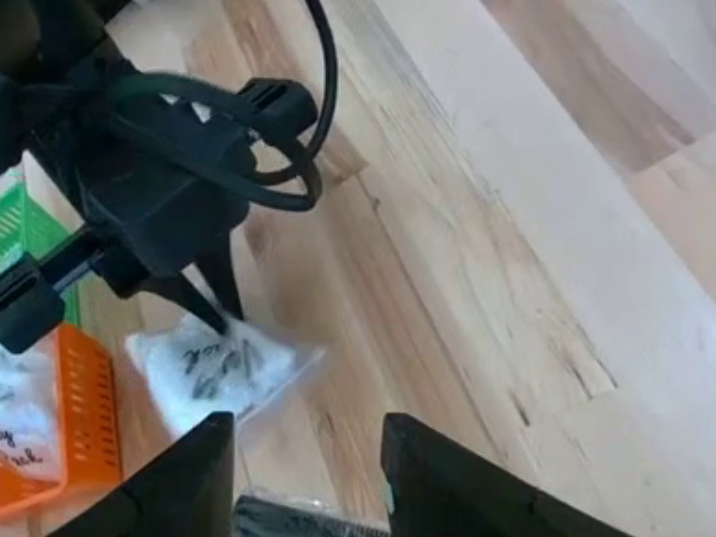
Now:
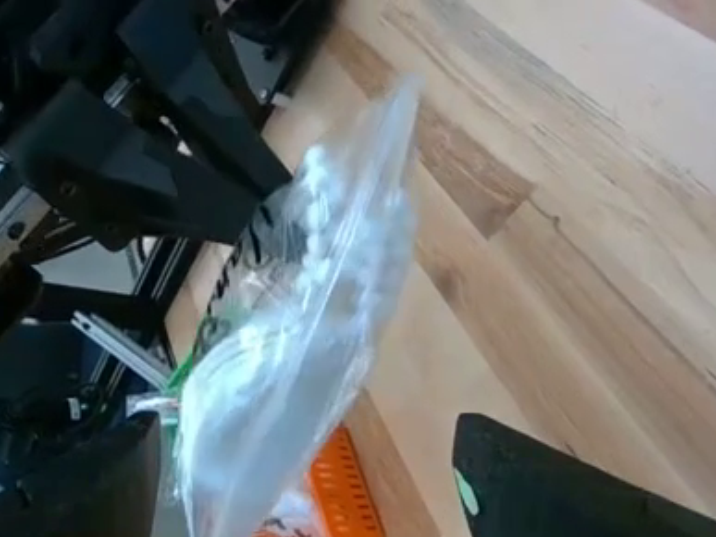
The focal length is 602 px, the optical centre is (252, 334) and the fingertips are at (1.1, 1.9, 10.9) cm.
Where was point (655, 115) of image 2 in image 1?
[485, 135]
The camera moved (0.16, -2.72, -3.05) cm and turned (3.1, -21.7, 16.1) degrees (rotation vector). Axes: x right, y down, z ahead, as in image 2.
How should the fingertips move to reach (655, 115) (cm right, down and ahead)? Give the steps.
Match in image 1: (485, 135)
Lens distortion: small
With the camera's turn undone = (485, 135) rotated by (-3.1, 21.7, -16.1) degrees = (713, 23)
Parallax in y = 23 - 115 = -92 px
Pixels from centre = 23 - 334 = -311 px
Depth = (focal length × move down - pixels from centre × move ahead) / parallax = (602 × (-2.72) - (-311) × (-3.05)) / (-92) = (-1637.44 - 948.55) / (-92) = -2585.99 / (-92) = 28.1 cm
Right of the camera ≈ 19.1 cm
Down from the camera ≈ -10.3 cm
Offset = (right, down, depth) - fingertips = (19.1, -10.3, 28.1) - (1.1, 1.9, 10.9) = (18.0, -12.2, 17.2) cm
Between the fingers? no
